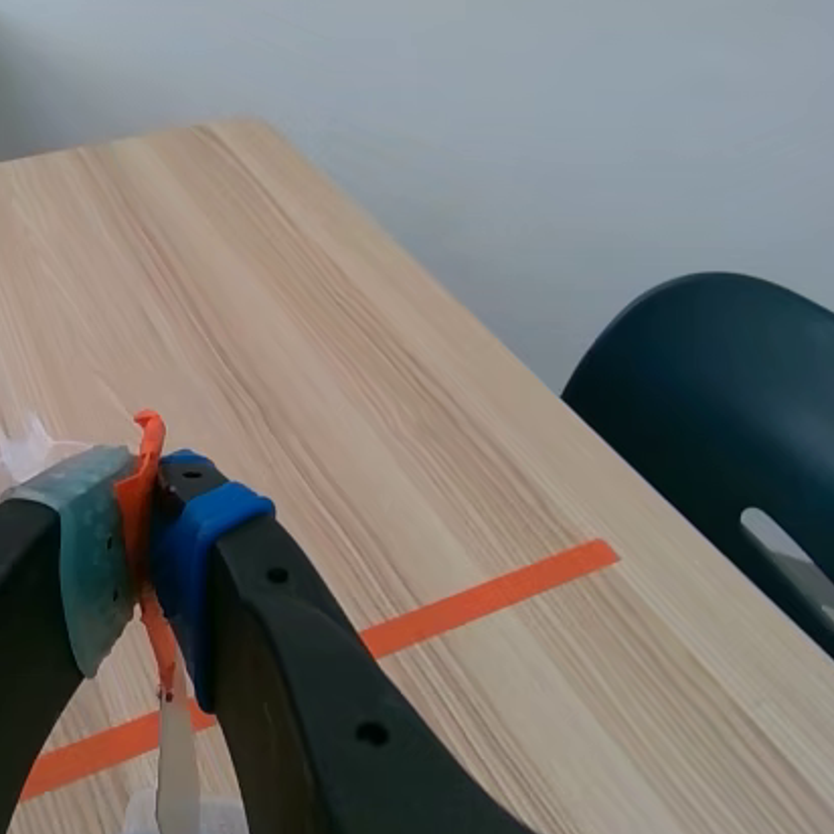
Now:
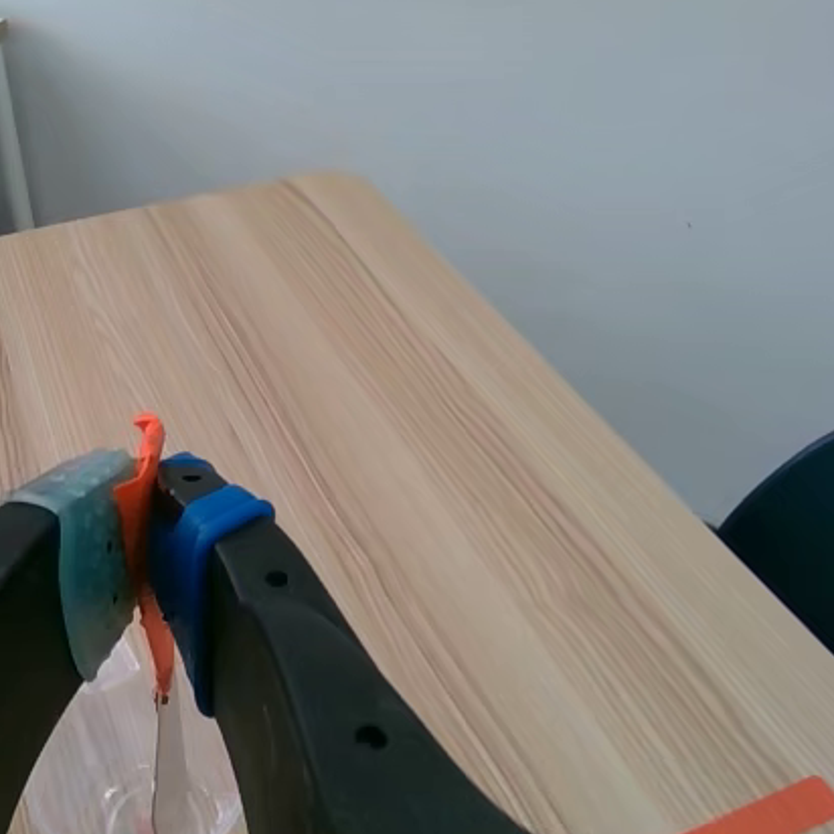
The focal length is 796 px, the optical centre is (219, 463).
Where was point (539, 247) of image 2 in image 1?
[433, 191]
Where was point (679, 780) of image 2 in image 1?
[495, 551]
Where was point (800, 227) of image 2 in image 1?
[645, 161]
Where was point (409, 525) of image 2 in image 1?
[292, 383]
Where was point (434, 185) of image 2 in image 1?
[339, 137]
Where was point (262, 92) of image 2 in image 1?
[184, 57]
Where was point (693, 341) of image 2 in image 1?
[569, 270]
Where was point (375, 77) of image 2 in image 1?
[282, 40]
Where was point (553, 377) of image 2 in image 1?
[420, 273]
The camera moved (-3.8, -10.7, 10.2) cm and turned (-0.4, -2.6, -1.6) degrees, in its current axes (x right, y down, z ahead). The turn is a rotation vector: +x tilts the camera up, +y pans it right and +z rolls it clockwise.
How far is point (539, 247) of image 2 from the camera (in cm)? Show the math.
Match in image 1: (433, 191)
Lens distortion: small
With the camera's turn undone = (433, 191) rotated by (0.4, 2.6, 1.6) degrees = (481, 188)
Shift in y = 188 - 247 = -59 px
Pixels from centre = 188 - 463 = -275 px
Depth = (focal length * move down - pixels from centre * move ahead) / shift = (796 * (-10.7) - (-275) * 10.2) / (-59) = (-8517.2 - (-2805)) / (-59) = -5712.2 / (-59) = 96.8 cm
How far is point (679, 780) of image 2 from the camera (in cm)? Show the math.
Match in image 1: (495, 551)
Lens distortion: small
With the camera's turn undone = (495, 551) rotated by (0.4, 2.6, 1.6) degrees = (533, 555)
Shift in y = 555 - 780 = -225 px
Pixels from centre = 555 - 463 = 92 px
Depth = (focal length * move down - pixels from centre * move ahead) / shift = (796 * (-10.7) - 92 * 10.2) / (-225) = (-8517.2 - 938.4) / (-225) = -9455.6 / (-225) = 42.0 cm
